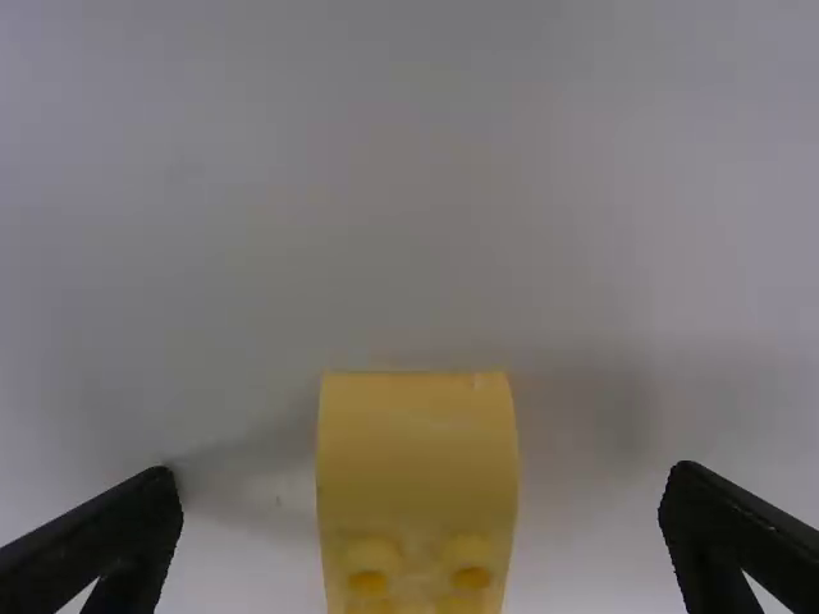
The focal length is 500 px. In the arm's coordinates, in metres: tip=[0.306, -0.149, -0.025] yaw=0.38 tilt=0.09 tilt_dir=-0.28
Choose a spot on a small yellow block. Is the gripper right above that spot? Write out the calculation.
Small yellow block: pixel (416, 443)
Where the gripper would land: (423, 493)
Gap right in the image ~ -0.002 m
Gap up in the image ~ 0.019 m
Image right, in the arm's axes = (cos(yaw), sin(yaw)) = (cos(0.38), sin(0.38)) = (0.929, 0.371)
Image up, in the arm's axes = (-sin(yaw), cos(yaw)) = (-0.371, 0.929)
Move = gap right * image right + gap up * image up = -0.002 * (0.929, 0.371) + 0.019 * (-0.371, 0.929) = (-0.009, 0.017) m
New position = tip + move = (0.306, -0.149) + (-0.009, 0.017) = (0.297, -0.132) m
Distance to move = sqrt((-0.009)**2 + 0.017**2) = 0.019 m
Lined up (within 0.02 m)? 0.019 < 0.02, so yes
